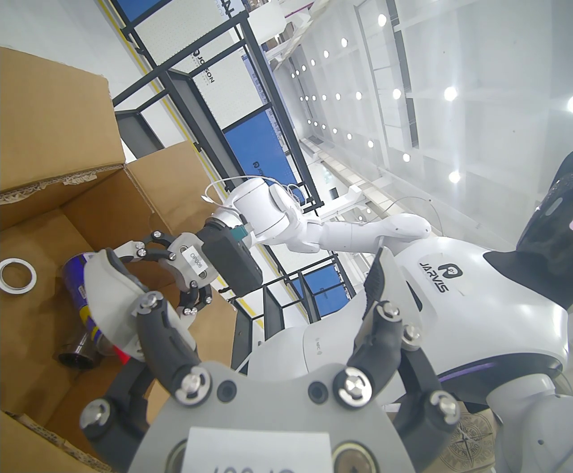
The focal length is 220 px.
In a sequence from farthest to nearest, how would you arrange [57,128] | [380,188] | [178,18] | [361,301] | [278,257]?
1. [380,188]
2. [278,257]
3. [178,18]
4. [361,301]
5. [57,128]

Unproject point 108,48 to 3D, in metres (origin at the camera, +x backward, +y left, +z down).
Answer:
(-1.701, 1.449, -1.680)

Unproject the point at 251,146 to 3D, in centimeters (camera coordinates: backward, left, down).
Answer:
(-274.1, 28.4, -120.5)

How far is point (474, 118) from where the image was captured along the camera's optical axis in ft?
12.602

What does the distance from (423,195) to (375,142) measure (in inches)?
80.98

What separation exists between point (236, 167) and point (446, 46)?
5210 mm

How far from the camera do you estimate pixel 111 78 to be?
1.597 m

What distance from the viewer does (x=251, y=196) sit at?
1.118 ft

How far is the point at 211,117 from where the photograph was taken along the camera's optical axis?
108.2cm

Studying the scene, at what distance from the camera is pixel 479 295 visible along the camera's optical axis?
1.019 ft

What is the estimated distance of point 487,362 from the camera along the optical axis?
0.274 m

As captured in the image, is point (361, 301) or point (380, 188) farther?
point (380, 188)

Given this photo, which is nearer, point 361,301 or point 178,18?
point 361,301

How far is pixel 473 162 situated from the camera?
4099mm

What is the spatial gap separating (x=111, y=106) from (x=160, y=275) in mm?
285

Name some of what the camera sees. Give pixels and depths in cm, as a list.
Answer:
- can (74, 273): 28.8 cm

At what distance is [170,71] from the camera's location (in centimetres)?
75.7

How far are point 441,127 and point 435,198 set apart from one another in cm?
160.2
